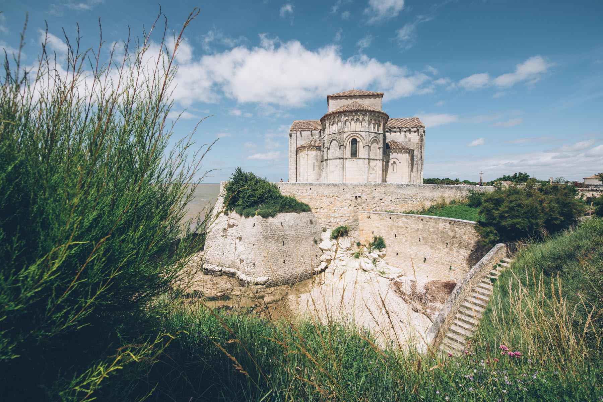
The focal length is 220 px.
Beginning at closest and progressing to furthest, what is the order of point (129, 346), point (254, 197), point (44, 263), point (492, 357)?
1. point (44, 263)
2. point (129, 346)
3. point (492, 357)
4. point (254, 197)

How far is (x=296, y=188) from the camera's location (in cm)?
1523

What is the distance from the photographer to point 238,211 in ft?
44.5

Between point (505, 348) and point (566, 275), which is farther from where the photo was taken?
point (566, 275)

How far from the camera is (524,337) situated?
2.85 metres

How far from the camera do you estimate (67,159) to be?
6.76 ft

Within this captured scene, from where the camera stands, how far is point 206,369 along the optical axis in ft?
9.38

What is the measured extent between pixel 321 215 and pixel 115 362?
43.8 ft

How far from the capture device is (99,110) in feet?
7.57

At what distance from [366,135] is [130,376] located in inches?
722

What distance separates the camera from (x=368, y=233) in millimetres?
14664

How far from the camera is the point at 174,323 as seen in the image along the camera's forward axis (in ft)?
12.2

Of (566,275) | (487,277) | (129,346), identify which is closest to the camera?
(129,346)

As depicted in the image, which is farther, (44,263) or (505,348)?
(505,348)

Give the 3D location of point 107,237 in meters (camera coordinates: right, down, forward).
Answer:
(-1.55, 0.29, 1.78)

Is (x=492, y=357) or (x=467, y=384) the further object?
(x=492, y=357)

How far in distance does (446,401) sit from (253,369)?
2.01m

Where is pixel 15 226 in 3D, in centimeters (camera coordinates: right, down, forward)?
(-228, 20, 178)

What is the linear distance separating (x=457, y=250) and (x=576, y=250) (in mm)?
5534

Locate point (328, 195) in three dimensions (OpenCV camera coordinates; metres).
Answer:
(1.83, -0.37, 14.96)

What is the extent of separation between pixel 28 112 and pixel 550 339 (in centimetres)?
570

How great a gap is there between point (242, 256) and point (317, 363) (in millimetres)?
11661

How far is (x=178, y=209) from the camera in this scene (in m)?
3.06
